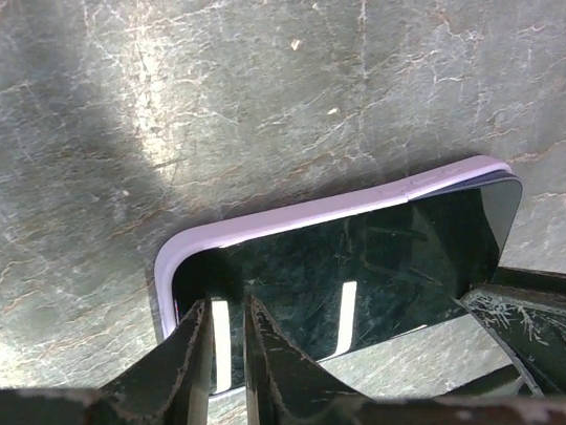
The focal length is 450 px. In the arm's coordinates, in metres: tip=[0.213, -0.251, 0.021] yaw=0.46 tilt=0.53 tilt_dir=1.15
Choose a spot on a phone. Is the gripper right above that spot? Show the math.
Phone: at (360, 261)
Where the gripper would land: (221, 301)
Error right in the image ≈ 0.055 m
Error up in the image ≈ 0.003 m
Image right, in the arm's axes = (cos(yaw), sin(yaw)) = (cos(0.46), sin(0.46)) = (0.896, 0.444)
Image up, in the arm's axes = (-sin(yaw), cos(yaw)) = (-0.444, 0.896)
Move = error right * image right + error up * image up = 0.055 * (0.896, 0.444) + 0.003 * (-0.444, 0.896) = (0.048, 0.027) m
Goal = tip + move = (0.213, -0.251) + (0.048, 0.027) = (0.261, -0.224) m
Distance to move = sqrt(0.048^2 + 0.027^2) = 0.055 m
Lined up (within 0.02 m)? 0.055 >= 0.02, so no
